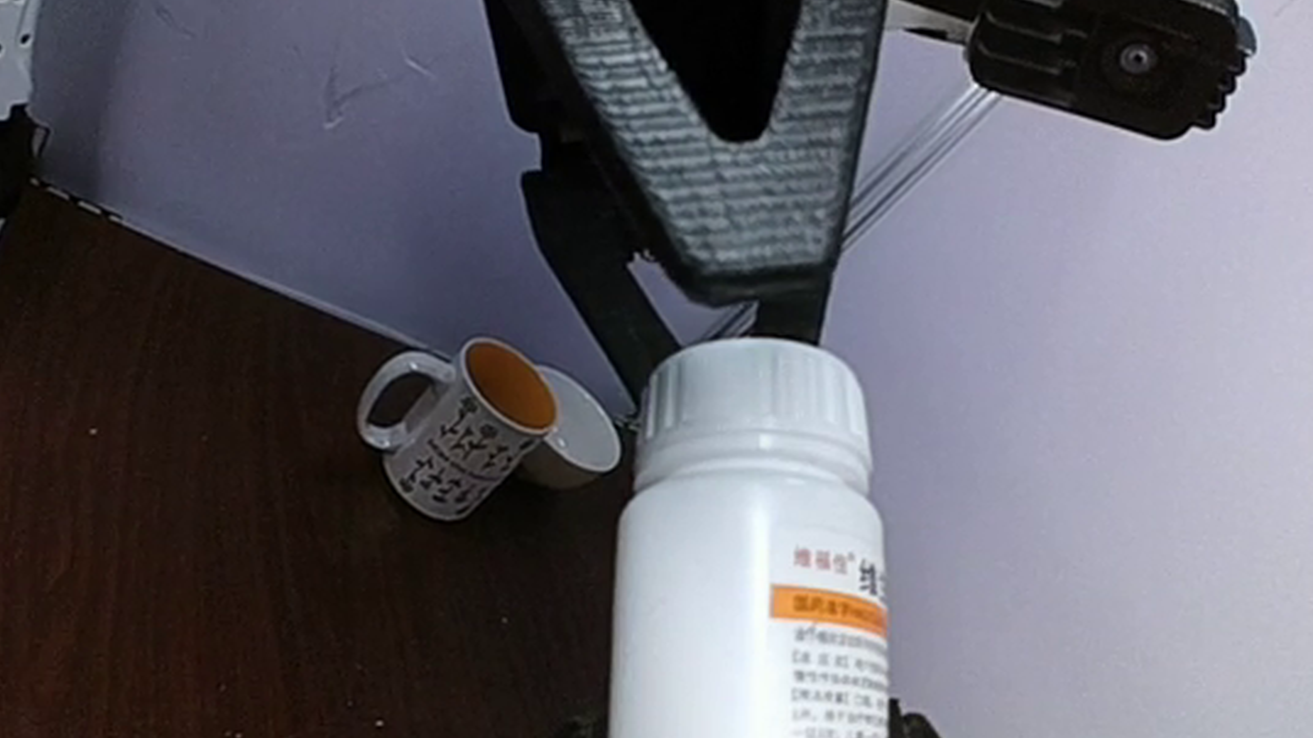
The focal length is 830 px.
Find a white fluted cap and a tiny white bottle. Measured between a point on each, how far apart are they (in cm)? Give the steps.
White fluted cap: pixel (733, 388), depth ≈ 9.0 cm
Tiny white bottle: pixel (750, 631), depth ≈ 7.6 cm
Difference in the image plane ≈ 2.2 cm
Depth difference = 9.0 - 7.6 = 1.4 cm
Straight-line distance = √(difference in the image plane² + depth difference²) = √(2.2² + 1.4²) = 2.6 cm
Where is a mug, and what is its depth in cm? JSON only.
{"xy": [488, 410], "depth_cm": 53.7}
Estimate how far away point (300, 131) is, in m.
0.612
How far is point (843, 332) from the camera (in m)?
0.891
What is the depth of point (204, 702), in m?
0.342
